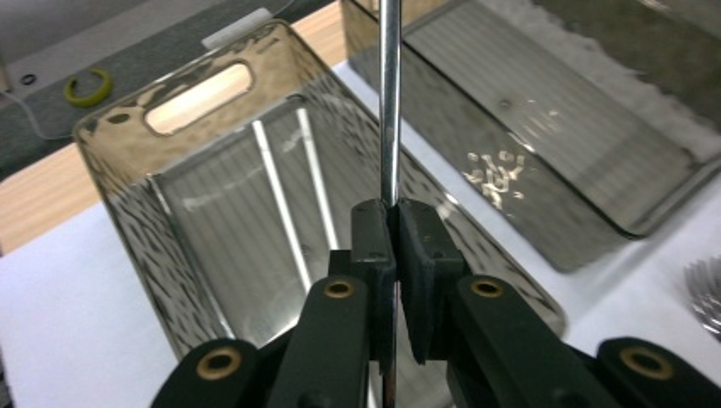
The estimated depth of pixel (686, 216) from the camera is 26.0 centimetres.
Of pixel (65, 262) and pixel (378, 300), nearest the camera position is pixel (378, 300).
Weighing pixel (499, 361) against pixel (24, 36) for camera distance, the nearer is pixel (499, 361).
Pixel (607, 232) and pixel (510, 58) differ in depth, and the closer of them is pixel (607, 232).
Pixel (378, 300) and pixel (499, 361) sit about 3.0 centimetres from each other.
